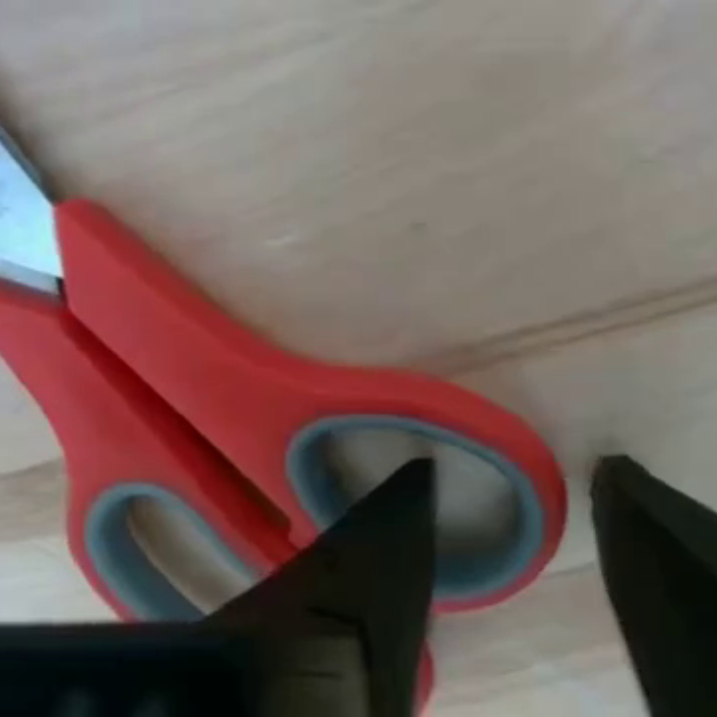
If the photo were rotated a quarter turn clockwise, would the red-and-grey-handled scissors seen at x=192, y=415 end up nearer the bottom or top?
top
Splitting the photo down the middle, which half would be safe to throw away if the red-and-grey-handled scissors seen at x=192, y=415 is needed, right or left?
right
